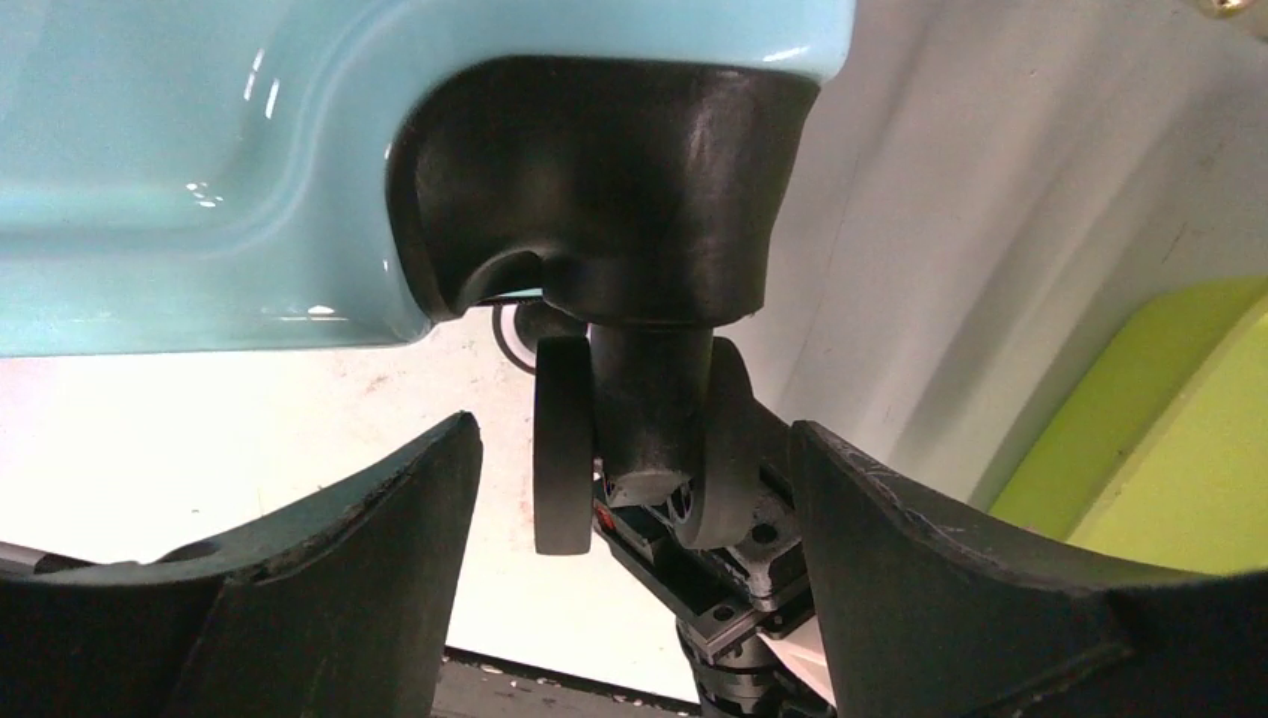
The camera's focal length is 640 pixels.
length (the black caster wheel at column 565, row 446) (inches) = 2.0
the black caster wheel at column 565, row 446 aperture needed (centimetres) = 1.4
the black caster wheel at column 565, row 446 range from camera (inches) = 5.5
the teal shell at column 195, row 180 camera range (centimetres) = 9.0
